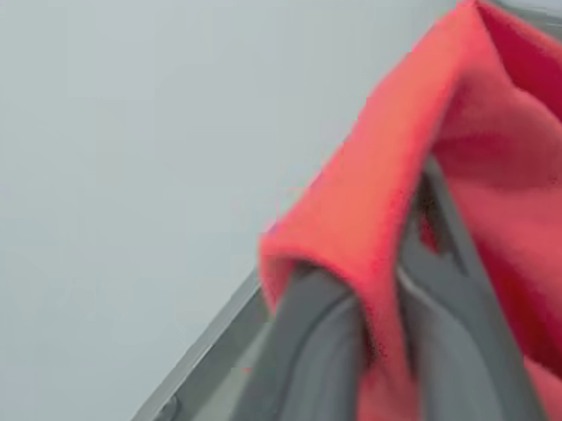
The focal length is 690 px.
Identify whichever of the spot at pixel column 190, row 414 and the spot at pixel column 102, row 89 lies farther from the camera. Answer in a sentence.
That would be the spot at pixel column 190, row 414.
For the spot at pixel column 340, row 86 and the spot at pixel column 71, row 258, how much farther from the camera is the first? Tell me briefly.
Roughly 0.121 metres farther from the camera.
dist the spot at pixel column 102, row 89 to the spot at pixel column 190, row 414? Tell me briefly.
Best guess: 0.361 metres.
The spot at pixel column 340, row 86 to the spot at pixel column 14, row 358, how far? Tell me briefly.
Around 0.395 metres, point to point.
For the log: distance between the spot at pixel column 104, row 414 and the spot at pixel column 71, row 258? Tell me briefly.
Best guess: 0.163 metres.
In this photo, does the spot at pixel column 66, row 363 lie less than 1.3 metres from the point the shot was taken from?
yes
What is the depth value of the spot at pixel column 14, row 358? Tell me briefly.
0.597 metres, roughly.
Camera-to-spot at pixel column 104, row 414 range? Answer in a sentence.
The spot at pixel column 104, row 414 sits about 0.666 metres away.
